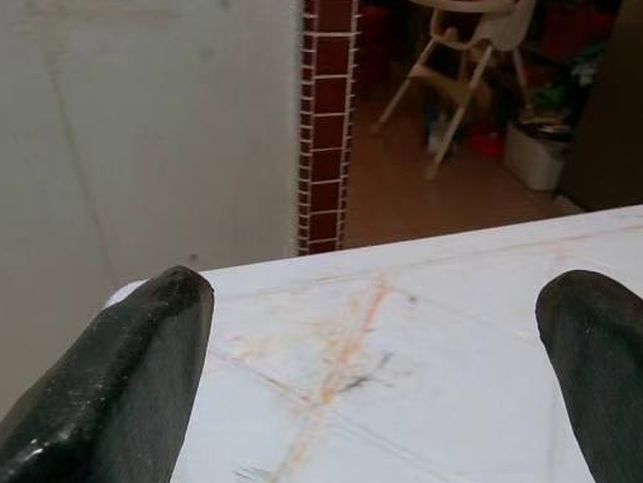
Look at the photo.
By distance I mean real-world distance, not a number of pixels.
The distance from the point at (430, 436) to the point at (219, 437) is 10.0 cm.
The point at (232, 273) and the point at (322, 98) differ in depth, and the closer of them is the point at (232, 273).
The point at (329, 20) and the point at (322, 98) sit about 9.4 cm from each other.
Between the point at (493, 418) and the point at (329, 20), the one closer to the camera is the point at (493, 418).
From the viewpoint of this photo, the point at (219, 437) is 23.6 cm away.
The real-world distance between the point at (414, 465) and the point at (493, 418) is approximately 5.1 cm.
